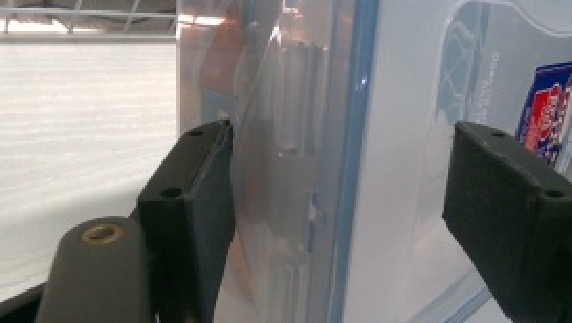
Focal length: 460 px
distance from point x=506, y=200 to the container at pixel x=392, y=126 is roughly 1.1 inches
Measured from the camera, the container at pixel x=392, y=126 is 4.0 inches away.
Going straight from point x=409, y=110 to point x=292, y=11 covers 1.4 inches.
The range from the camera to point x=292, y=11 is 3.7 inches.
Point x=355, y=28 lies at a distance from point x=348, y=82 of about 0.4 inches.
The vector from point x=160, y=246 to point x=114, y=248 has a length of 0.4 inches.
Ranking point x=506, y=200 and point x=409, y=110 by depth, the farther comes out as point x=409, y=110.
